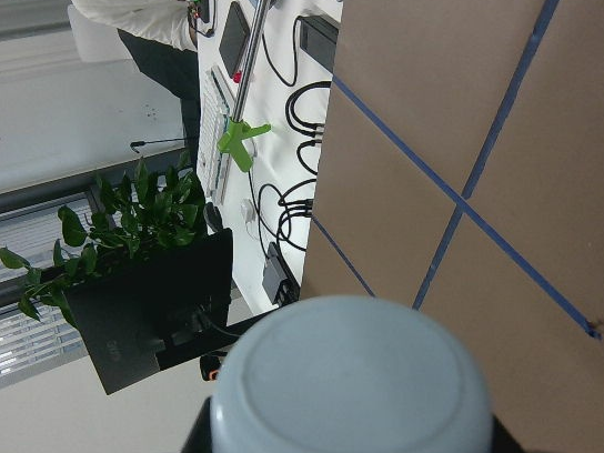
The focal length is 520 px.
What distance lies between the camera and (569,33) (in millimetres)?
350

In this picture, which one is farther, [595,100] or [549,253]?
[549,253]

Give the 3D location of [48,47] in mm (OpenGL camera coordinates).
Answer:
(-1560, 1104, -3185)

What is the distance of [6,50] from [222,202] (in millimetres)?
2440

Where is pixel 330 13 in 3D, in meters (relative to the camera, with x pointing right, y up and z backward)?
(0.039, 0.295, -0.721)

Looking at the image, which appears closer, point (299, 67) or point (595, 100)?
point (595, 100)

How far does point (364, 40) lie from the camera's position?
0.551 m

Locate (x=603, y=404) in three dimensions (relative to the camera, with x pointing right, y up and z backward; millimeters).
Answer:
(246, -146, -418)

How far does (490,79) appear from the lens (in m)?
0.421

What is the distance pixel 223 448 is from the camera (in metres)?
0.105

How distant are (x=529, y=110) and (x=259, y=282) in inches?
42.10

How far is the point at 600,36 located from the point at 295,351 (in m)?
0.327

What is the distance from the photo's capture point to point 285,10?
0.826 metres

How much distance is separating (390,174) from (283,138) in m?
0.436

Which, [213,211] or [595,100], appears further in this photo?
[213,211]

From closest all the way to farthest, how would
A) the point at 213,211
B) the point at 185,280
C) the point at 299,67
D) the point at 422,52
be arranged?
the point at 422,52 < the point at 299,67 < the point at 185,280 < the point at 213,211

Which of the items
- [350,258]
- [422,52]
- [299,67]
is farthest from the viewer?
[299,67]

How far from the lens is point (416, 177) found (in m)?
0.544

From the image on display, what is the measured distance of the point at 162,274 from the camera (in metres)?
0.966

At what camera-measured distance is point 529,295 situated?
17.87 inches

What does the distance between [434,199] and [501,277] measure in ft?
0.337

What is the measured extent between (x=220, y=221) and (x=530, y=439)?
1.165 m

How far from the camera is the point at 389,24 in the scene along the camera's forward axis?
0.509 m
